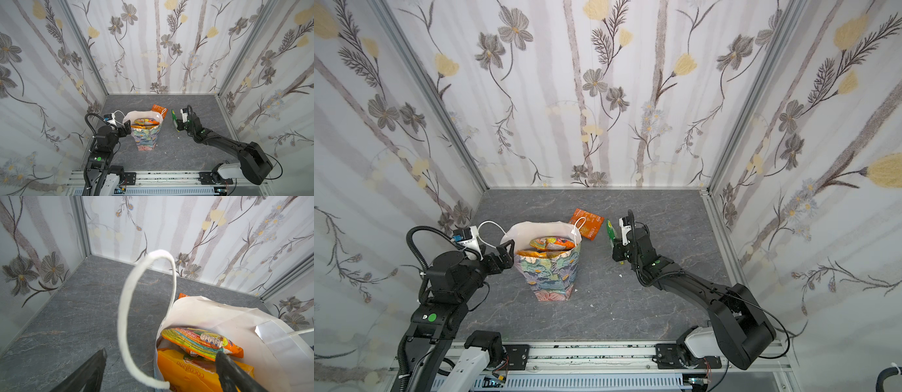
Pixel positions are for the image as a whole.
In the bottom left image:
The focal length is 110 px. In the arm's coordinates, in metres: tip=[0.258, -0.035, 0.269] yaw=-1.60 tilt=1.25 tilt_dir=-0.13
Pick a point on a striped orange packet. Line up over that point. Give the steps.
Striped orange packet: pixel (195, 340)
Spot straight below the gripper: (129, 389)
Error right in the picture ≈ 0.095 m
Error up in the picture ≈ 0.055 m
Picture right, in the arm's axes = (cos(yaw), sin(yaw)) = (cos(-1.60), sin(-1.60)) = (-0.029, -1.000)
Picture up, in the arm's axes = (-sin(yaw), cos(yaw)) = (1.000, -0.029)
Move = error right × picture right + error up × picture up = 0.095 × (-0.029, -1.000) + 0.055 × (1.000, -0.029) = (0.052, -0.097) m
Target = tip + move = (0.258, -0.035) + (0.052, -0.097) = (0.310, -0.132) m
Length of the move = √(0.052² + (-0.097)²) = 0.110 m
Lined up before the move (within 0.02 m)? 0.110 ≥ 0.02, so no
